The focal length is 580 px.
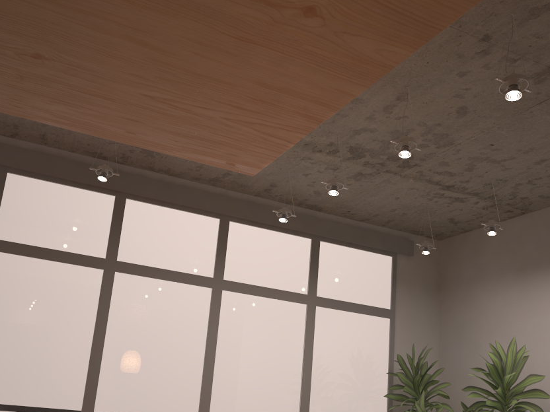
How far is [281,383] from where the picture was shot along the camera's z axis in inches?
216

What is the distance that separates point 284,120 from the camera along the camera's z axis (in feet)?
8.77

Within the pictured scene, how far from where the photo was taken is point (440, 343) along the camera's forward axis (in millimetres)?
6401

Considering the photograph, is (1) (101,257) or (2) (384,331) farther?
(2) (384,331)

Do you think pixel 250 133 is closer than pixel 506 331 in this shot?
Yes

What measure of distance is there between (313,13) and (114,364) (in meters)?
3.81

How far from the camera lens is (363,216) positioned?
624cm

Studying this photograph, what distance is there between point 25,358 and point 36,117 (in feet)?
8.38

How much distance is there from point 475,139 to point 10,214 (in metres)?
3.75

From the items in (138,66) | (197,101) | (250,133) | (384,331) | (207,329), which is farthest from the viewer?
(384,331)

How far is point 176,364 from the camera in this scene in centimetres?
508

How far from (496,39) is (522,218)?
2969 mm

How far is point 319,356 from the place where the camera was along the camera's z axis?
5734mm

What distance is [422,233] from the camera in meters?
6.62

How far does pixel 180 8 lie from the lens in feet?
6.53

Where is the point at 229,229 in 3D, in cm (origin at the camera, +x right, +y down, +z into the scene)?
(-44, 23, 568)

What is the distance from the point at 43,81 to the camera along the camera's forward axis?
250 centimetres

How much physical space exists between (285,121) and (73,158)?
312 centimetres

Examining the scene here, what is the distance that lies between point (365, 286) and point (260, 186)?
5.28 ft

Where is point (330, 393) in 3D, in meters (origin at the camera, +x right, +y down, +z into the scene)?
(0.55, 1.86, 5.68)

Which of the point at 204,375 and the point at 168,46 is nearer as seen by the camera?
the point at 168,46

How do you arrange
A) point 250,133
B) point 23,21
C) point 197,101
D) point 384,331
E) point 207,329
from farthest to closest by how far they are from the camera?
1. point 384,331
2. point 207,329
3. point 250,133
4. point 197,101
5. point 23,21

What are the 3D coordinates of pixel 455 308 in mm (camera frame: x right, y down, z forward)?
(1946, 1108, 6335)
